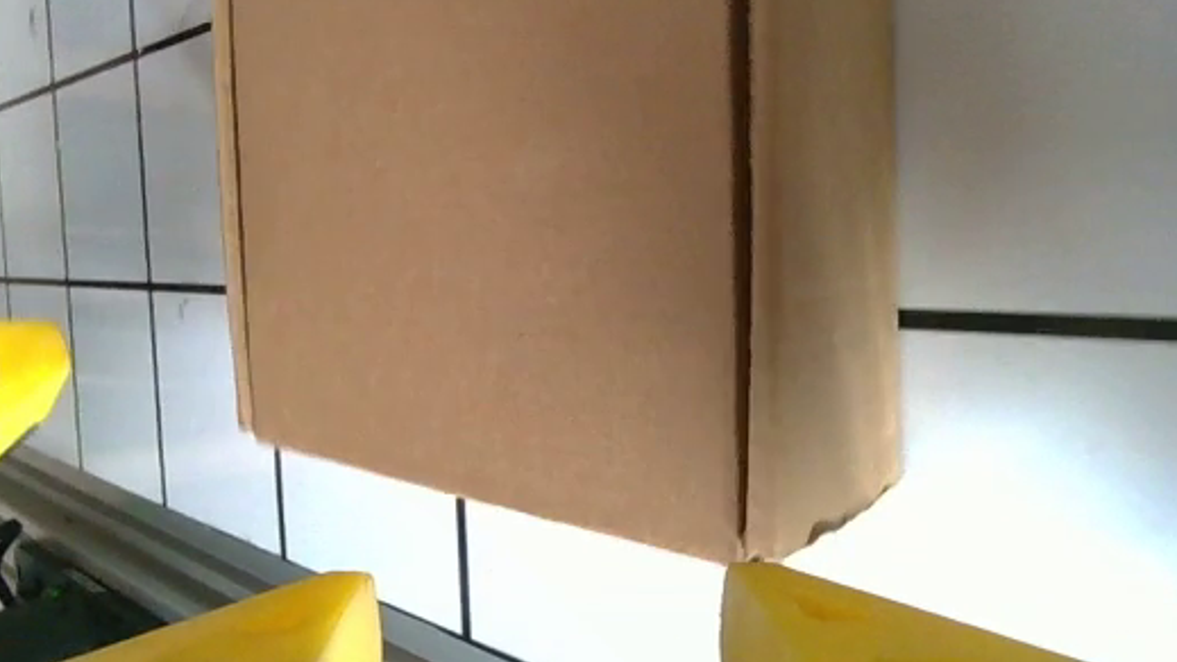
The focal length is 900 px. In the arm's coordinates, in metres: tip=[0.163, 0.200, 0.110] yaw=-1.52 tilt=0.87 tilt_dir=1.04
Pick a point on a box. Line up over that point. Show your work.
Box: at (556, 3)
Spot straight below the gripper: (806, 505)
Gap right in the image ≈ -0.041 m
Gap up in the image ≈ 0.080 m
Image right, in the arm's axes = (cos(yaw), sin(yaw)) = (cos(-1.52), sin(-1.52)) = (0.051, -0.999)
Image up, in the arm's axes = (-sin(yaw), cos(yaw)) = (0.999, 0.051)
Move = gap right · image right + gap up · image up = -0.041 · (0.051, -0.999) + 0.080 · (0.999, 0.051) = (0.078, 0.045) m
Target = tip + move = (0.163, 0.200) + (0.078, 0.045) = (0.241, 0.245) m
Distance to move = √(0.078² + 0.045²) = 0.090 m
Lined up before the move (within 0.02 m)? 0.090 ≥ 0.02, so no
